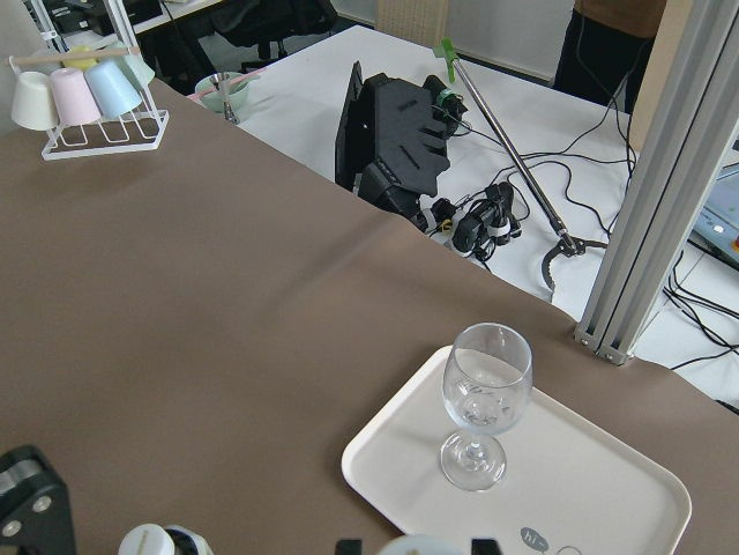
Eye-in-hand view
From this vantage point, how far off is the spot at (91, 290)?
It's 79.1 centimetres away.
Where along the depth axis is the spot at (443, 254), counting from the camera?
Depth: 79.2 centimetres.
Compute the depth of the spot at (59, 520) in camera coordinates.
Estimated at 18.3 centimetres.
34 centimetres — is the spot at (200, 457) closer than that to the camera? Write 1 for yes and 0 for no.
0
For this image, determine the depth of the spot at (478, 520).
Maybe 53.0 centimetres.
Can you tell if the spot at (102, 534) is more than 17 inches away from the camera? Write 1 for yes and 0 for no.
1
